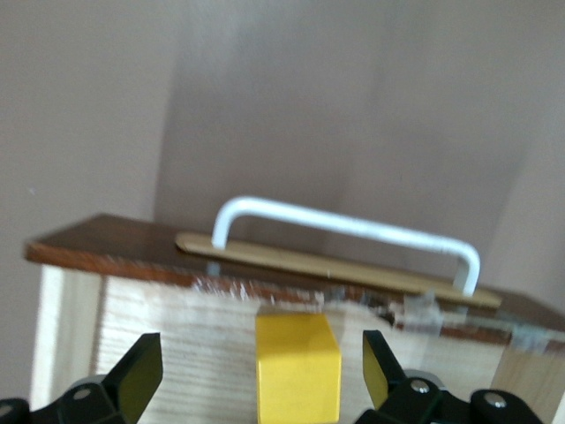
Input: What's the distance to the block at (x=297, y=367) from the camera position?
1) 94 mm 2) 197 mm 3) 412 mm
Output: 2) 197 mm
Input: Could you estimate how far the handle at (x=346, y=226) is from the camera?
1) 203 mm 2) 42 mm 3) 92 mm 4) 19 mm
Output: 1) 203 mm
Input: Is the surface at (x=40, y=171) nearer the camera than the surface at (x=363, y=300), or is it the reverse?
1) the surface at (x=40, y=171) 2) the surface at (x=363, y=300)
Output: 2) the surface at (x=363, y=300)
Input: Measure how far the block at (x=297, y=367) and the handle at (x=346, y=226) are from each other.
1) 87 mm 2) 187 mm 3) 276 mm 4) 127 mm
Output: 1) 87 mm
Input: How much more distant than the surface at (x=160, y=243) is the surface at (x=155, y=177)?
1) 187 mm 2) 132 mm 3) 265 mm
Output: 2) 132 mm
